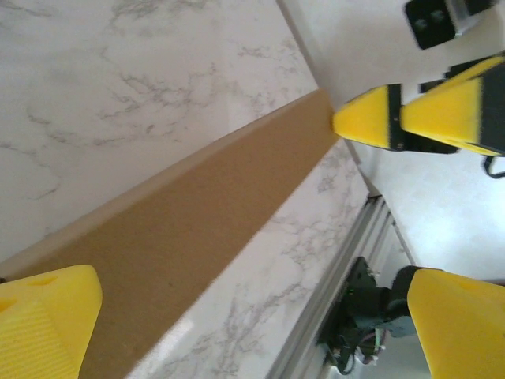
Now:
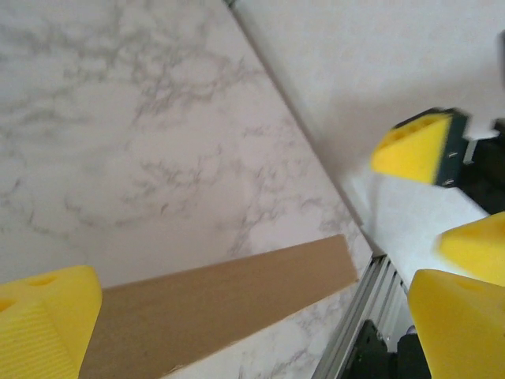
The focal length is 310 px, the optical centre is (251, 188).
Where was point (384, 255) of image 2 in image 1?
[380, 195]
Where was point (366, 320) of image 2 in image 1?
[358, 257]
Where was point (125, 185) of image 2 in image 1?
[103, 99]
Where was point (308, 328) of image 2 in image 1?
[302, 263]
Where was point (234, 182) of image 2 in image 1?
[229, 107]
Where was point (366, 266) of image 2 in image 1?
[362, 204]
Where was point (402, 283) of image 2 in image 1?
[394, 223]
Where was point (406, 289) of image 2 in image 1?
[398, 229]
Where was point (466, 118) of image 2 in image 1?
moved
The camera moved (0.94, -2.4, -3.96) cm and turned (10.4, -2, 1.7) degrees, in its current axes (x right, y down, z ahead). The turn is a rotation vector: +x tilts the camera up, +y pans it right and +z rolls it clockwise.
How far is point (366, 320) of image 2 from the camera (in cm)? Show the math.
In image 1: (358, 257)
Lens distortion: small
Without the rotation = (358, 257) rotated by (-10.4, 2, -1.7) degrees = (380, 317)
Shift in x = 380 - 366 = 14 px
Pixels from centre = 380 - 251 = 129 px
Depth = (focal length * move right - pixels from centre * move ahead) / shift = (310 * 0.94 - 129 * (-3.96)) / 14 = (291.4 - (-510.84)) / 14 = 802.24 / 14 = 57.3 cm
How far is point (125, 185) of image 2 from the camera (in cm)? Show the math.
In image 1: (103, 99)
Lens distortion: small
Without the rotation = (103, 99) rotated by (-10.4, 2, -1.7) degrees = (119, 162)
Shift in y = 162 - 185 = -23 px
Pixels from centre = 162 - 188 = -26 px
Depth = (focal length * move down - pixels from centre * move ahead) / shift = (310 * (-2.4) - (-26) * (-3.96)) / (-23) = (-744 - 102.96) / (-23) = -846.96 / (-23) = 36.8 cm
